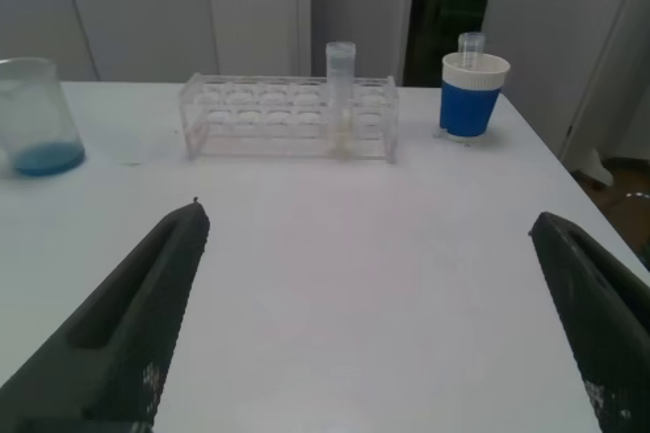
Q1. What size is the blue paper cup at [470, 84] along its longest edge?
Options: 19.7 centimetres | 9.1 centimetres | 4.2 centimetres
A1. 9.1 centimetres

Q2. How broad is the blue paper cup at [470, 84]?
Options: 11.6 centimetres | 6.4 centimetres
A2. 6.4 centimetres

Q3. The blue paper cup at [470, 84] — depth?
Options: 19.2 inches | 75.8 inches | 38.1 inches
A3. 19.2 inches

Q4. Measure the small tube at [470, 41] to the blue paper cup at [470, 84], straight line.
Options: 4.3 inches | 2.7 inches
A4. 2.7 inches

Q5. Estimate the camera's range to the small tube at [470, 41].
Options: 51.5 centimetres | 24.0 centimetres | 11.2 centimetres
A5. 51.5 centimetres

